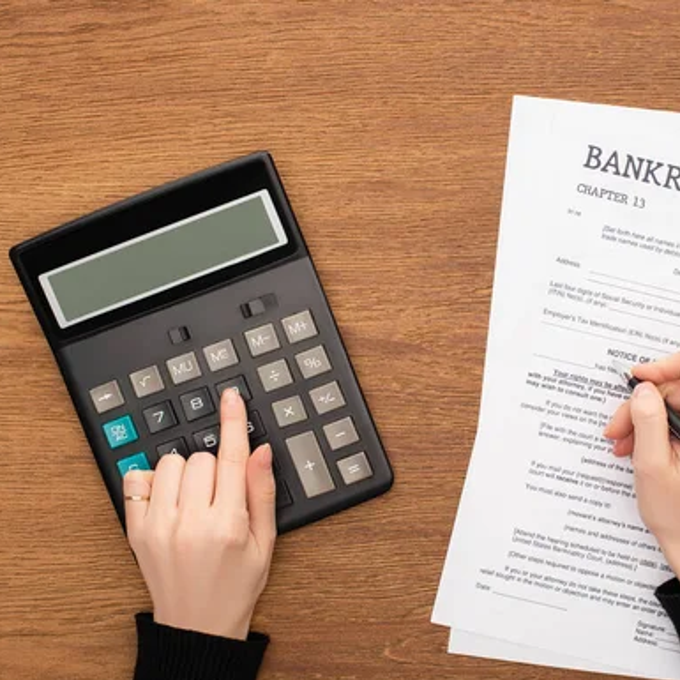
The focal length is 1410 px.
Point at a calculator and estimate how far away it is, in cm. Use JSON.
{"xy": [204, 336], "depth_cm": 77.7}
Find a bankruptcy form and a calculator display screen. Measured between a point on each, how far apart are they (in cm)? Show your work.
Bankruptcy form: at (650, 301), depth ≈ 79.5 cm
Calculator display screen: at (163, 258), depth ≈ 77.4 cm
Gap in the image plane ≈ 27.1 cm
Depth gap = 79.5 - 77.4 = 2.1 cm
Distance = √(gap in the image plane² + depth gap²) = √(27.1² + 2.1²) = 27.2 cm
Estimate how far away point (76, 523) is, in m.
0.791
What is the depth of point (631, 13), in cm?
78.8
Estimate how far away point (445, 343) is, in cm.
79.4
